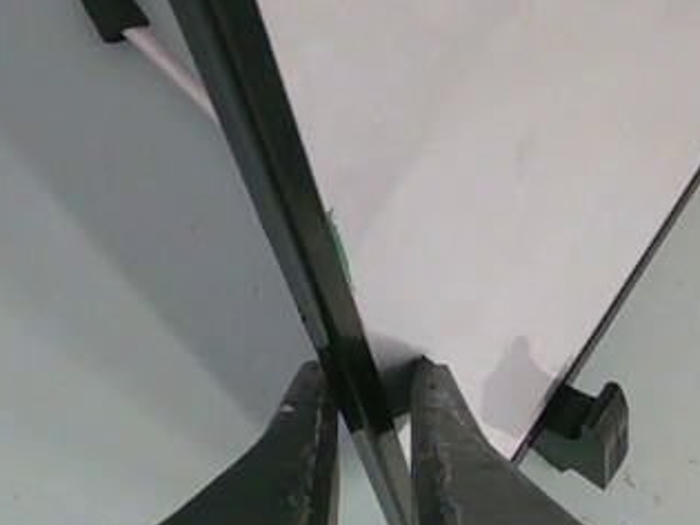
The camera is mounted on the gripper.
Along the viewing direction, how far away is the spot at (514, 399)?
202 millimetres.

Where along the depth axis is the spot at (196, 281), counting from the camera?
220 millimetres.

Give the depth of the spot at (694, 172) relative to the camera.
257 millimetres.

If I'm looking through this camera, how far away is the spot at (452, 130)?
128 millimetres.

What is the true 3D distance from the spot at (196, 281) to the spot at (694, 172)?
137 millimetres.

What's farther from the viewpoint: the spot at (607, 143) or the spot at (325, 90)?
The spot at (607, 143).

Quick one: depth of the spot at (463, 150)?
133 millimetres.

